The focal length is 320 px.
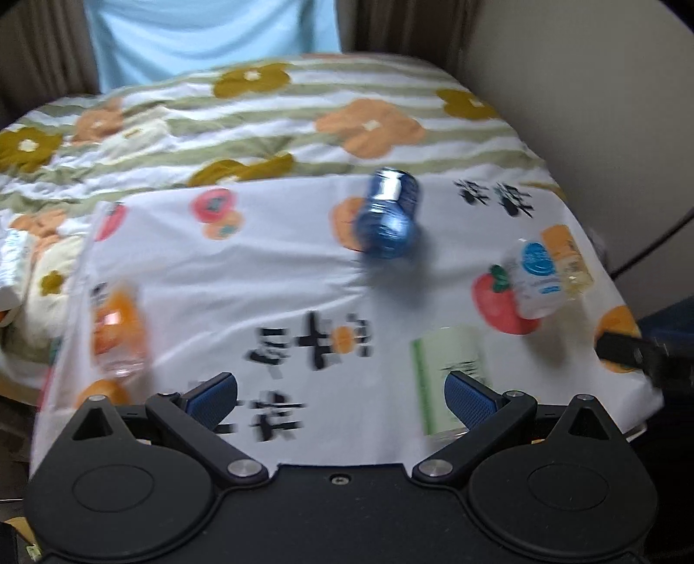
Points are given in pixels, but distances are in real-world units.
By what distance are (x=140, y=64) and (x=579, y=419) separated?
176.1 centimetres

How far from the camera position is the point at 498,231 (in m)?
0.38

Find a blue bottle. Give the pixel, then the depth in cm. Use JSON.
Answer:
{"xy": [387, 216], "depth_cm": 30.9}

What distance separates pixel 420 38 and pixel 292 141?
940 millimetres

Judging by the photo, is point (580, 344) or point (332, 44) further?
point (332, 44)

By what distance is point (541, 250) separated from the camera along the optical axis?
294 millimetres

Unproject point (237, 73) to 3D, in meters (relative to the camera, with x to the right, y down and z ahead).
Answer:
(-0.358, -0.786, 0.867)

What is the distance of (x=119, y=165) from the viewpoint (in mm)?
693

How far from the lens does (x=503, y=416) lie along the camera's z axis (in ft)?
0.26

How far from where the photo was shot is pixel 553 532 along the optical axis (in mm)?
36

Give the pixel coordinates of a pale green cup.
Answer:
(446, 369)

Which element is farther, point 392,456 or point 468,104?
point 468,104

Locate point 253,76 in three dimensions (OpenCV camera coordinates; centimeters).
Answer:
(-28.8, -74.5, 85.2)

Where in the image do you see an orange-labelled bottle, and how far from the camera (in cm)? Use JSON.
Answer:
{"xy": [115, 334], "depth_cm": 24.1}

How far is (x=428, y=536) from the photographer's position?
0.04 meters

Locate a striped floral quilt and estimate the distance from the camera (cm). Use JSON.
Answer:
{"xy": [260, 116], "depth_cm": 76.7}

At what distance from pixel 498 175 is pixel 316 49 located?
1159mm

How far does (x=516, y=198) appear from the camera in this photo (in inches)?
16.33

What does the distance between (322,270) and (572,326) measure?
31.2 cm

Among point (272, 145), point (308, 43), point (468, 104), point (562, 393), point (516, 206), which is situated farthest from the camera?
point (308, 43)

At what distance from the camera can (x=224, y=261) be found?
13.43 inches
